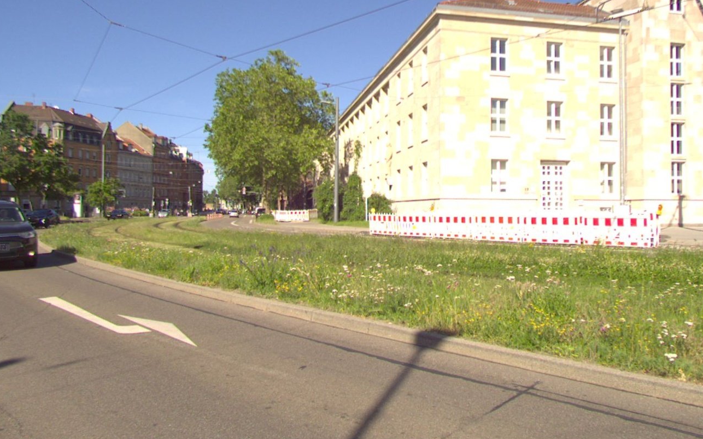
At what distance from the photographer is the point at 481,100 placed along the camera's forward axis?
102ft

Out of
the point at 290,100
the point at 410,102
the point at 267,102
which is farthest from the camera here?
the point at 267,102

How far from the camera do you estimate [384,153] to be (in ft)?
150

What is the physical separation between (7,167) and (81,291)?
53288mm

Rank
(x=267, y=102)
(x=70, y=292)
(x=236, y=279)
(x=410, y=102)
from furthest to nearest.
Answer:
(x=267, y=102) > (x=410, y=102) > (x=70, y=292) > (x=236, y=279)

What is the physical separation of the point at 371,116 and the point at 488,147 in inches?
771

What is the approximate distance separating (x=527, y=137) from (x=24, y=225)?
84.6 feet

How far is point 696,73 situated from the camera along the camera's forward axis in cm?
3182

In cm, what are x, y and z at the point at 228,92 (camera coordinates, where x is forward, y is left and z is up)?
(5301, 1185, 1204)

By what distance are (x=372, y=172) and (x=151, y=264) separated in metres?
37.9

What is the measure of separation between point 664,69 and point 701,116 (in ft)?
12.3

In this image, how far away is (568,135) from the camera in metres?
32.1

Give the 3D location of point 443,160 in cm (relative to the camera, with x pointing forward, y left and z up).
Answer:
(3076, -528, 330)

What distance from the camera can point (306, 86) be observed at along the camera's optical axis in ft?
177

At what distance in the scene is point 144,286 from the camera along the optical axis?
10601 millimetres

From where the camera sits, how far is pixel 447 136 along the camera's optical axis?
1209 inches

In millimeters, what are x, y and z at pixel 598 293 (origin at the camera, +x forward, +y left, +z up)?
(8013, -3697, -1074)

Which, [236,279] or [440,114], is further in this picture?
[440,114]

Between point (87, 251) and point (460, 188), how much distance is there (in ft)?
67.4

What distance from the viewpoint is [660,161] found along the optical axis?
3146 cm

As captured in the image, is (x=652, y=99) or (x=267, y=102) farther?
(x=267, y=102)

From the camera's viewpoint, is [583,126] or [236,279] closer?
[236,279]

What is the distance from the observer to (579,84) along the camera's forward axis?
106 ft
